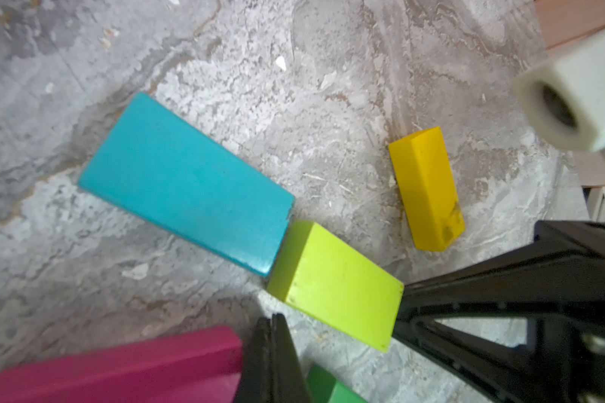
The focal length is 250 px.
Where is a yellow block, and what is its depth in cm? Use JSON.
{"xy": [425, 190], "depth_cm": 13.1}
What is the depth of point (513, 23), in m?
0.250
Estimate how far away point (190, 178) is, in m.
0.074
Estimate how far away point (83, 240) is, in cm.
7.3
